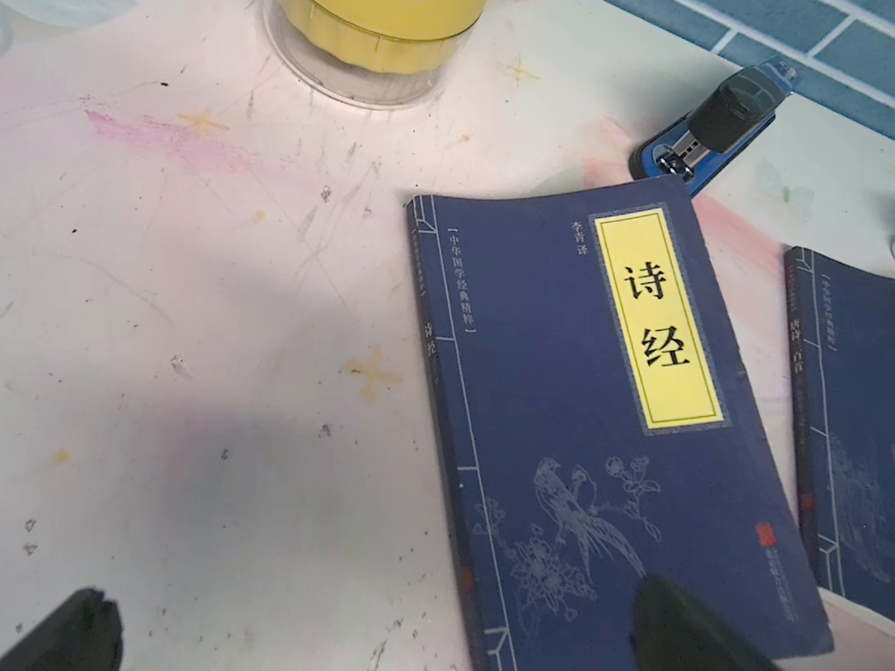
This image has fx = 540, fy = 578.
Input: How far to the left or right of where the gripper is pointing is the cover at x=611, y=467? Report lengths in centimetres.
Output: Around 9.3 cm right.
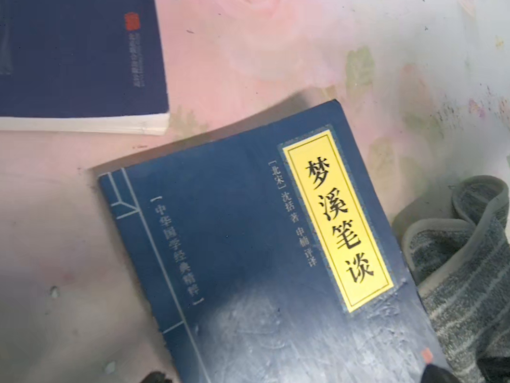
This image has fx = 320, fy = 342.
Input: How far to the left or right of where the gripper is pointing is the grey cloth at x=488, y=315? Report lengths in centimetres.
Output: Around 12.1 cm right.
